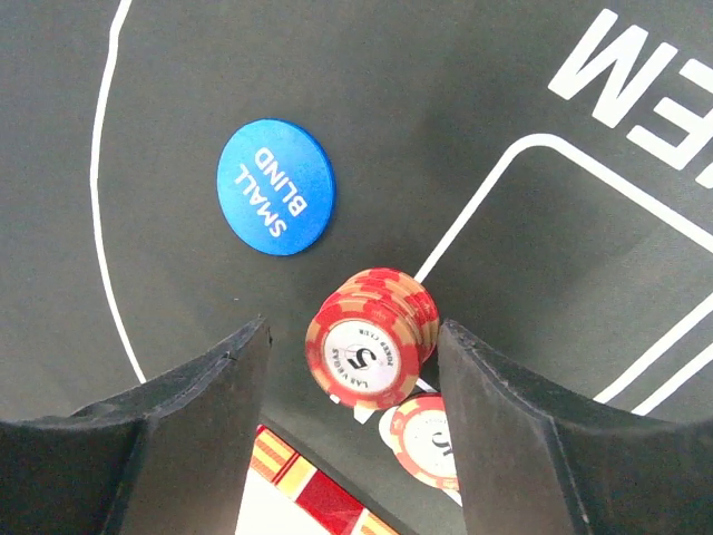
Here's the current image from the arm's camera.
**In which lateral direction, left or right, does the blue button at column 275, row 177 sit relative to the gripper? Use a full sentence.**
The blue button at column 275, row 177 is positioned to the gripper's left.

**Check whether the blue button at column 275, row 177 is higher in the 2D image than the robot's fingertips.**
Yes.

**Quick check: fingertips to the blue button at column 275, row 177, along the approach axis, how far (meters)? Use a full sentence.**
The gripper's remaining advance to be level with the blue button at column 275, row 177 is 0.047 m.

